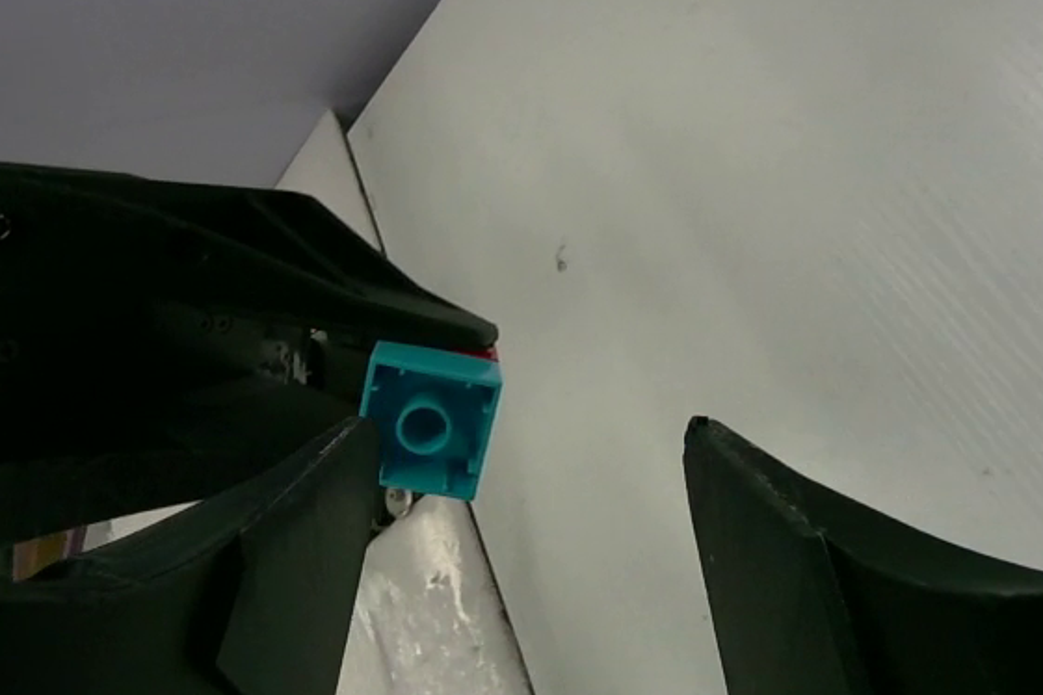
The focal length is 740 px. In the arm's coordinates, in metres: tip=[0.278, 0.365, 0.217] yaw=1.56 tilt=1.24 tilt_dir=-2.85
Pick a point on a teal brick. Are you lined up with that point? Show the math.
Teal brick: at (432, 422)
Going straight down, the gripper lands at: (883, 480)
Offset right in the image ≈ -0.036 m
Offset up in the image ≈ 0.007 m
Image right, in the arm's axes = (cos(yaw), sin(yaw)) = (cos(1.56), sin(1.56)) = (0.011, 1.000)
Image up, in the arm's axes = (-sin(yaw), cos(yaw)) = (-1.000, 0.011)
Move = offset right · image right + offset up · image up = -0.036 · (0.011, 1.000) + 0.007 · (-1.000, 0.011) = (-0.007, -0.036) m
Goal = tip + move = (0.278, 0.365) + (-0.007, -0.036) = (0.271, 0.329) m
Distance to move = √((-0.007)² + (-0.036)²) = 0.037 m
Lined up (within 0.02 m)? 0.037 ≥ 0.02, so no
